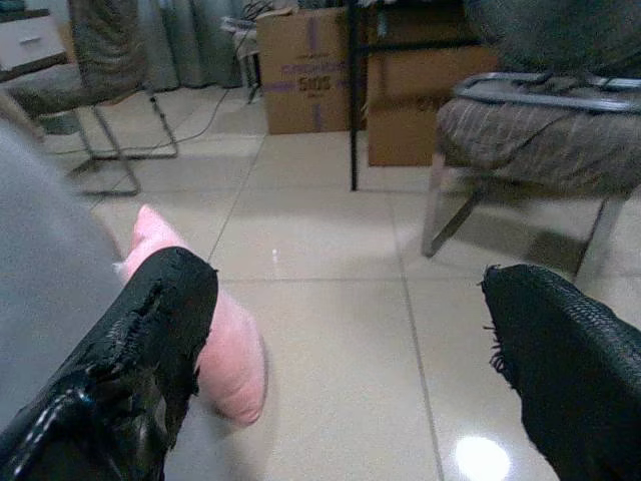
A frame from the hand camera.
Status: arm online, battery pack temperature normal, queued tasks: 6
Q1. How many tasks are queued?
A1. There are 6 tasks queued.

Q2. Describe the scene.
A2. Two dark, worn gripper fingers reach over a light tiled floor, with a soft pink object beside the left one. Chairs stand on both sides of the room. Cardboard boxes and a curtain are in the background.

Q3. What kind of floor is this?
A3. Light, shiny tiles

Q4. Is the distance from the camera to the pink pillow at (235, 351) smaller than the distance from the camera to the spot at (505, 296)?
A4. Nope.

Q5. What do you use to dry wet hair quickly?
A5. A hair dryer

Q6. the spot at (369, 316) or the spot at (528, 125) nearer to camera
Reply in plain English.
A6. The closer one is the spot at (528, 125).

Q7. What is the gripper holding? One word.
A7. Nothing

